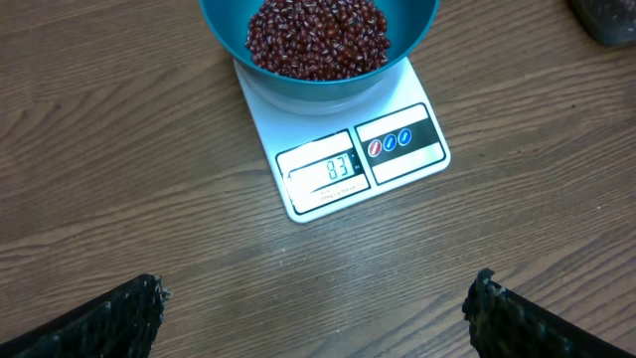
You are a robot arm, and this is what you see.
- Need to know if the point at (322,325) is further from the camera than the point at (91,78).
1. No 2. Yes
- 1
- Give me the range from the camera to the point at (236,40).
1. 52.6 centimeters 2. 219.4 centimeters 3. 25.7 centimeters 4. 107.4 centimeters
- 3
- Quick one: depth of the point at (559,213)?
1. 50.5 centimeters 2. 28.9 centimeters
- 2
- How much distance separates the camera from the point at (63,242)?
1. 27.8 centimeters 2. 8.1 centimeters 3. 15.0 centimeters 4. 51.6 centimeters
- 1
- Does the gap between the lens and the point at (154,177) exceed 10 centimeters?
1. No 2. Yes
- 2
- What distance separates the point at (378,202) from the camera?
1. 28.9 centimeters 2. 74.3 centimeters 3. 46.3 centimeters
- 1
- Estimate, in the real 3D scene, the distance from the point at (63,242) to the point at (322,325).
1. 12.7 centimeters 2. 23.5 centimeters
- 2
